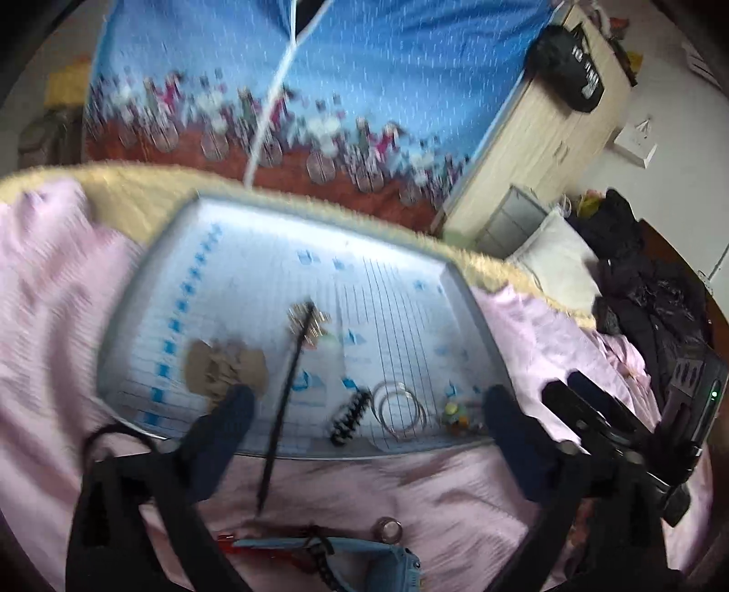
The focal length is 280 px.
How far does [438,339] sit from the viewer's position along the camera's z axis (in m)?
0.309

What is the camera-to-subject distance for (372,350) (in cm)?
25.9

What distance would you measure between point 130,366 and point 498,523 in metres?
0.321

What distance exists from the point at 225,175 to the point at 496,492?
1029mm

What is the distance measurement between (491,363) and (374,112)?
0.804 metres

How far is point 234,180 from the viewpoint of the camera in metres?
0.800

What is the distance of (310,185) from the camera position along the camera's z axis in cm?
87.3

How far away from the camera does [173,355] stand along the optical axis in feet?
0.560

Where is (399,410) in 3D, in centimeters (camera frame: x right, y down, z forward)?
(2.9, 8.8, 22.7)

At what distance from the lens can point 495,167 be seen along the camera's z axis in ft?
3.322

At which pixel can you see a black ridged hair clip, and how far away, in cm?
(350, 417), 20.4 cm

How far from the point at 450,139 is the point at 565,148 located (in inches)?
27.08

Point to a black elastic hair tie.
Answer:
(112,427)

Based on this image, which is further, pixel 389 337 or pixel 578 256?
pixel 578 256

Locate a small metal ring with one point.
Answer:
(387, 528)

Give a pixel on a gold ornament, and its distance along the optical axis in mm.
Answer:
(299,320), 245 mm

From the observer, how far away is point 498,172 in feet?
3.375

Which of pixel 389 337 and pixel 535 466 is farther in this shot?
pixel 389 337

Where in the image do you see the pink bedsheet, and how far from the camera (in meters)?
(524, 328), 0.349 meters

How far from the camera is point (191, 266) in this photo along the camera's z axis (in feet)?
0.738

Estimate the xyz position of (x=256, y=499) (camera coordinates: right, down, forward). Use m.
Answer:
(-0.067, 0.119, 0.133)

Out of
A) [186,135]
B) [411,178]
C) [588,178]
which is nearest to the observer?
[186,135]
